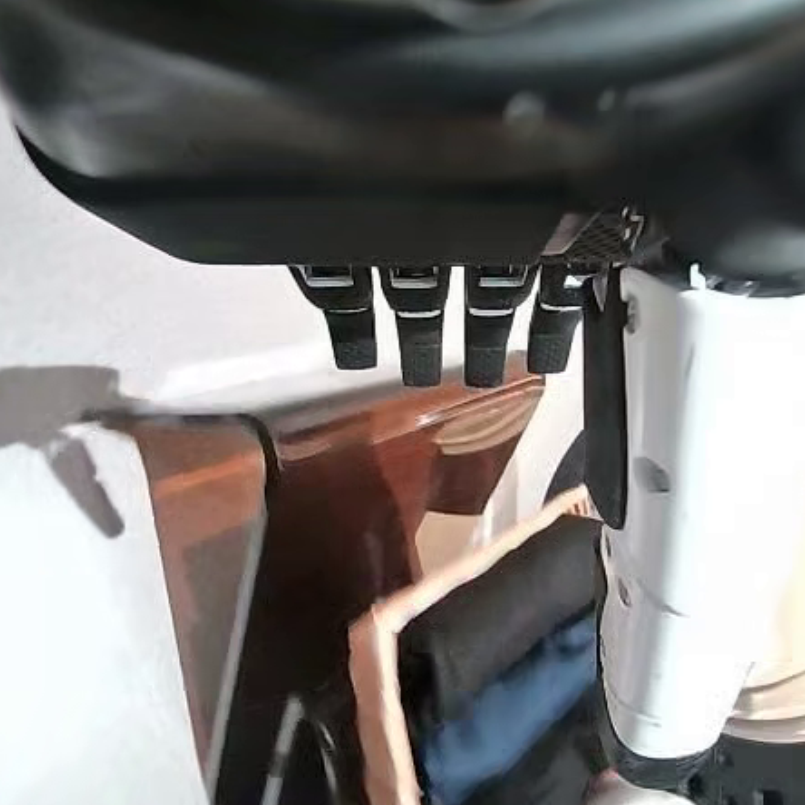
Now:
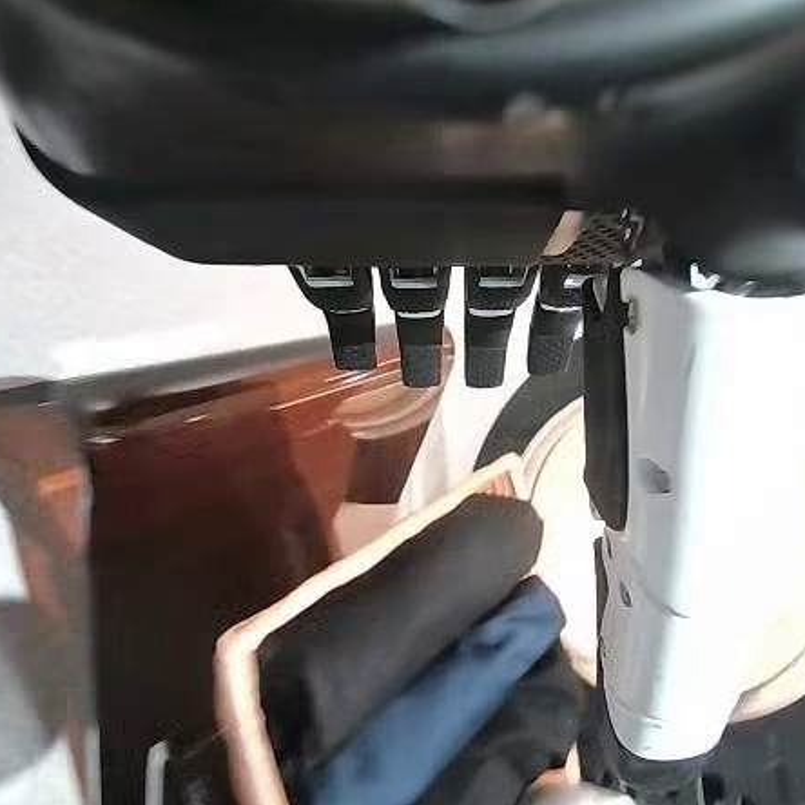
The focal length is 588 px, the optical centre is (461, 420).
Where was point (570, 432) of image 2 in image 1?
hidden
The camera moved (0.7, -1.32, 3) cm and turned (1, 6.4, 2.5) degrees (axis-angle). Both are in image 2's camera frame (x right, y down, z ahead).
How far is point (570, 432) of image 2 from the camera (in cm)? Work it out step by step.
Match in image 1: hidden, so can't triangulate
Depth by eye ≈ 57.0 cm
